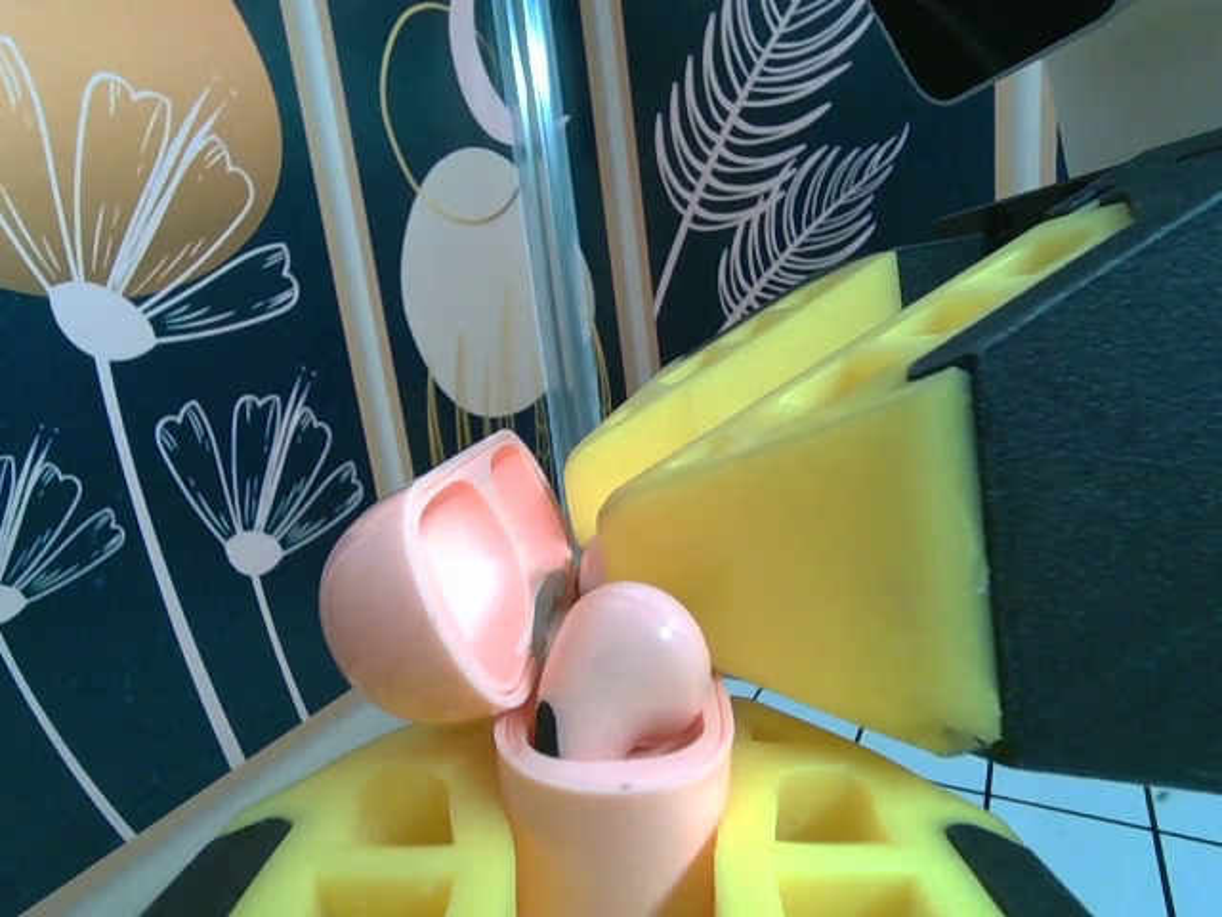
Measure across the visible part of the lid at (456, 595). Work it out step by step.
Physical span ≈ 2.2 cm
Edges: (396, 493), (520, 704)
Span in pixels = √((520 - 396)² + (704 - 493)²) = 245 px
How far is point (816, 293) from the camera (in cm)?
11.9
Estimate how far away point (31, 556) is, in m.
0.397
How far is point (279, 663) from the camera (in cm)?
52.9
